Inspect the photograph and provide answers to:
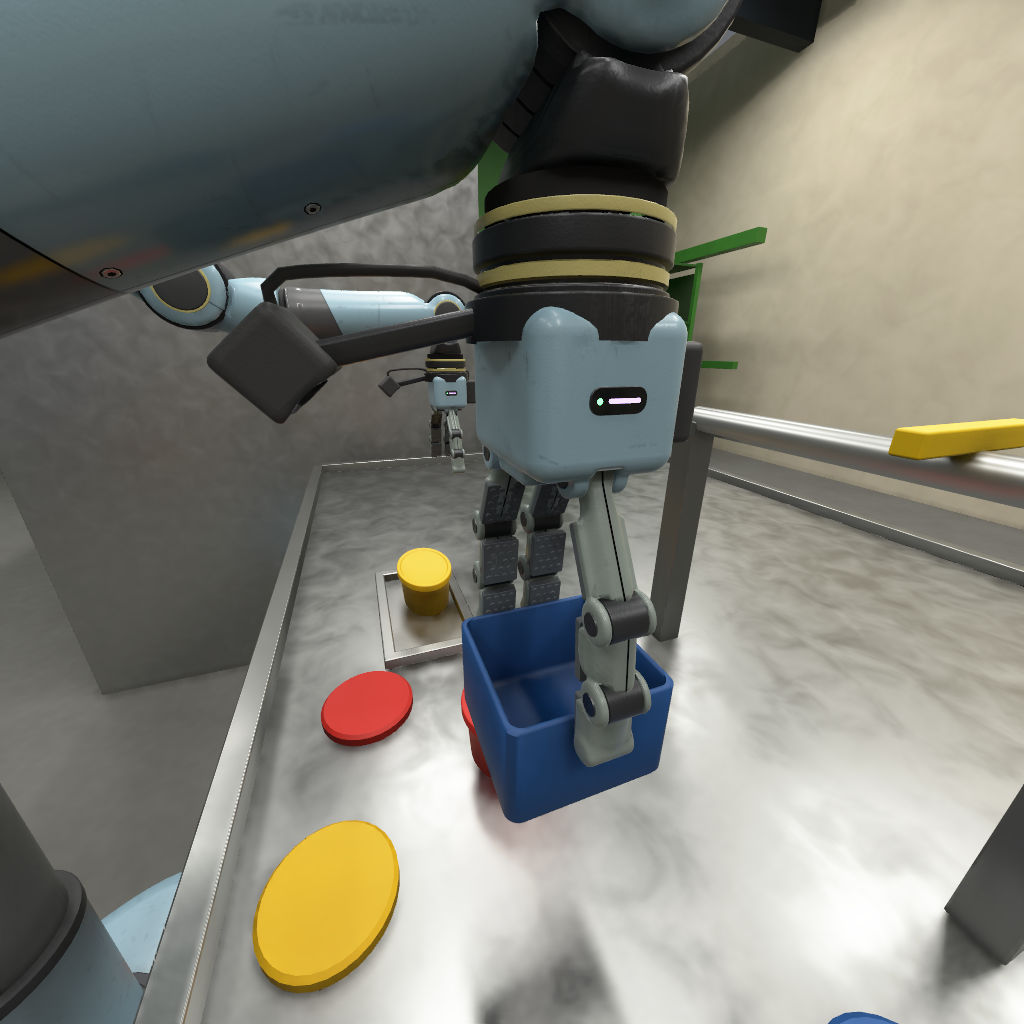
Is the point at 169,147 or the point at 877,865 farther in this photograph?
the point at 877,865

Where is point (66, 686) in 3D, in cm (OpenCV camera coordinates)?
(-171.2, 67.1, 159.1)

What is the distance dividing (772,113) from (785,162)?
0.589 m

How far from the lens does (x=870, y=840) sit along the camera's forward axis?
0.316 meters

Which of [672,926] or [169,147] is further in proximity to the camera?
[672,926]

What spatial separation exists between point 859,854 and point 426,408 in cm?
156.2

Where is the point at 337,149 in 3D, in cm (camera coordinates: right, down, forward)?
(-3.9, -8.1, 9.2)

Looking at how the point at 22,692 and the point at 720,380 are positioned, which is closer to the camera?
the point at 22,692

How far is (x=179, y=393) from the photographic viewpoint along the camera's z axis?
1.322 m

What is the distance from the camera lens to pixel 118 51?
0.232 feet

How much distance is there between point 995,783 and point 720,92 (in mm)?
7282

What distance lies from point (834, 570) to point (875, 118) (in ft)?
17.202

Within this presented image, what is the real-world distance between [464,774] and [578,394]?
36.7cm

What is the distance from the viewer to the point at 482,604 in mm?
215

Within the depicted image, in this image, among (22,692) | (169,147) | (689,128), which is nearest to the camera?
(169,147)

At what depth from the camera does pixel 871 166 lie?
3663 mm

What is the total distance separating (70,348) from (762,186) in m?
6.170

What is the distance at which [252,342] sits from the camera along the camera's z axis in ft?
0.349

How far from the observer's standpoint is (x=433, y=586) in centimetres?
55.5

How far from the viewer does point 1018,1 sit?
280.0 cm

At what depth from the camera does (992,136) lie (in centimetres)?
297.9

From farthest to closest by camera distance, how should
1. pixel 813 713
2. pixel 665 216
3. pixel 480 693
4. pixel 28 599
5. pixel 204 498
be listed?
pixel 28 599, pixel 204 498, pixel 813 713, pixel 480 693, pixel 665 216

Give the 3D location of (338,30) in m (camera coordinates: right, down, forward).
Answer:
(-0.033, -0.091, 0.079)
